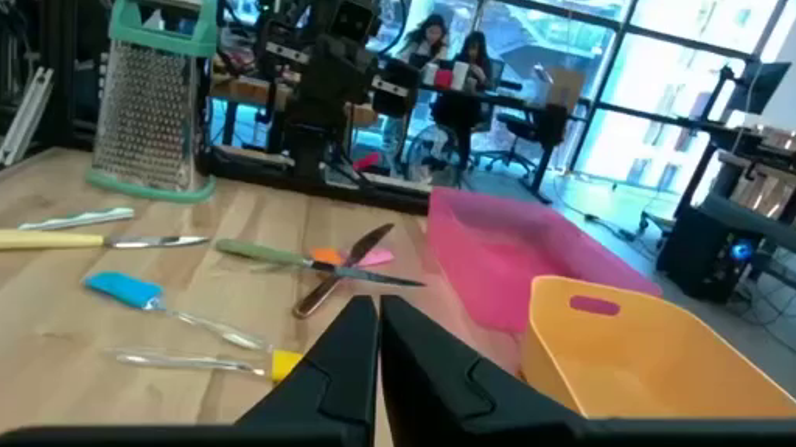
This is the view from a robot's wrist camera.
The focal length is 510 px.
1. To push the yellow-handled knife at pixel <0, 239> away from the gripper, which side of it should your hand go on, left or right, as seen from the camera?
Right
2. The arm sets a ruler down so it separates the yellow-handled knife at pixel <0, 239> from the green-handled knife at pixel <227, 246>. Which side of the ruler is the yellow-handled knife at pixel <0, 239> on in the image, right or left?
Left
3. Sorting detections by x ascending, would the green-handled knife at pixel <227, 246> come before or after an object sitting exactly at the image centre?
Before
